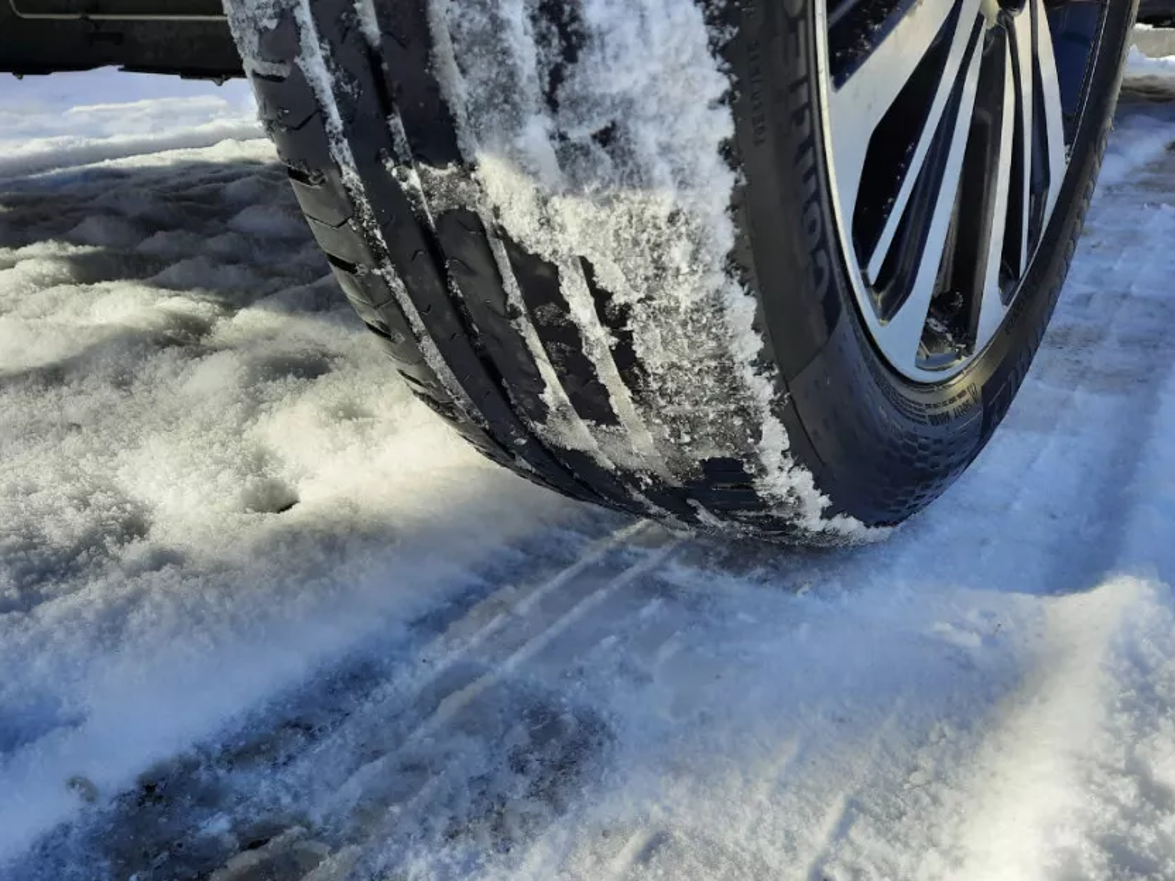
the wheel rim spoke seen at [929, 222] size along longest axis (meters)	0.18
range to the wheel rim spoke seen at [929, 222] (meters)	0.67
